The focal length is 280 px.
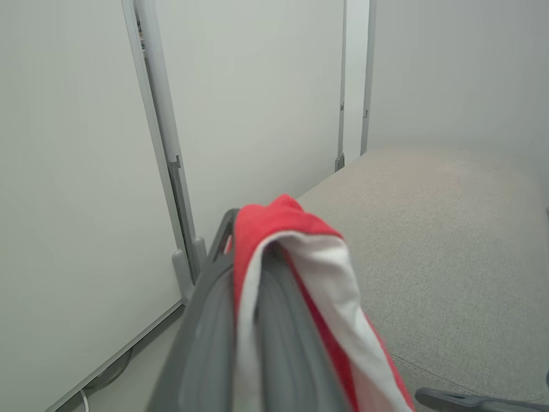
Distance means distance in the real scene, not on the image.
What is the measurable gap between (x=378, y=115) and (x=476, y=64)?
16.35 inches

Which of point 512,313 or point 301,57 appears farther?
point 301,57

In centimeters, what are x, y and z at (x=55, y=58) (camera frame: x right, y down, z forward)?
(-38.8, -26.3, 44.7)

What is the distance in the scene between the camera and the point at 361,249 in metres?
0.526

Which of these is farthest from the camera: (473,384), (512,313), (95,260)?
(95,260)

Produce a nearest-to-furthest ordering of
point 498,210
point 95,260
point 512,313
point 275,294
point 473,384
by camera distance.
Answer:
point 275,294 → point 473,384 → point 512,313 → point 95,260 → point 498,210

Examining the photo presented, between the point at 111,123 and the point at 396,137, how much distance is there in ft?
4.135

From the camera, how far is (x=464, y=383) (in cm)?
33.7

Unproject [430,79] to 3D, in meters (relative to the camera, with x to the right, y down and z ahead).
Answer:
(0.662, -0.535, 1.202)

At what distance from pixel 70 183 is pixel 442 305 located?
672 millimetres

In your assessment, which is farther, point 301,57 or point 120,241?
point 301,57

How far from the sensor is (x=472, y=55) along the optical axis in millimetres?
1096

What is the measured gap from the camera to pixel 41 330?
51.8 cm

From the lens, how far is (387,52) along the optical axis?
124.9 centimetres

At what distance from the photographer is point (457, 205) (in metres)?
0.658

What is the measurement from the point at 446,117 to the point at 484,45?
0.288 m

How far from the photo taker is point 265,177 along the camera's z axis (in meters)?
1.057

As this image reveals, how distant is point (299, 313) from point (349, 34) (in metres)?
1.519

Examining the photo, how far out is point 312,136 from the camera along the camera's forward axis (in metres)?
1.284

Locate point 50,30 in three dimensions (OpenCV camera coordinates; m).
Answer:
(-0.388, -0.306, 0.431)

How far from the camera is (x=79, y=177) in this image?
20.68 inches

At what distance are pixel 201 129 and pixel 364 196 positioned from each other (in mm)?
471
